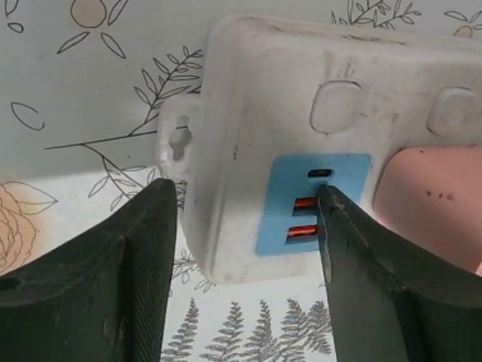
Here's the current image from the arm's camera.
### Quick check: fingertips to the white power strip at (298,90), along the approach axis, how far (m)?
0.009 m

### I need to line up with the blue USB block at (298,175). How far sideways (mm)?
15 mm to the right

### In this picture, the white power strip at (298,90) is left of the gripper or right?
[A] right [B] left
[A] right

